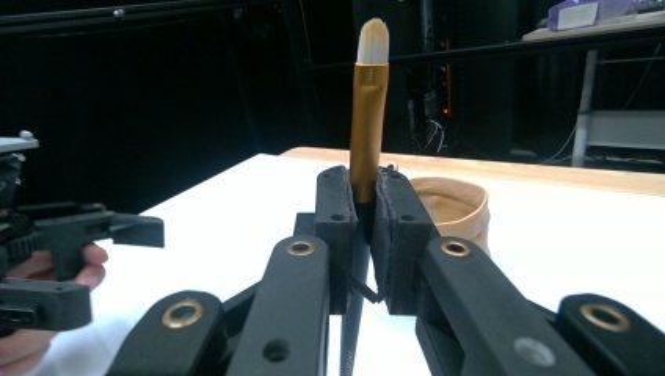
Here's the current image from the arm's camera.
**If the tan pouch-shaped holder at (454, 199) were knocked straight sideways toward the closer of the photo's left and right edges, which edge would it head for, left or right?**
right

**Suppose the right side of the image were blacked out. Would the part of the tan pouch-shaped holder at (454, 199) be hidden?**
yes

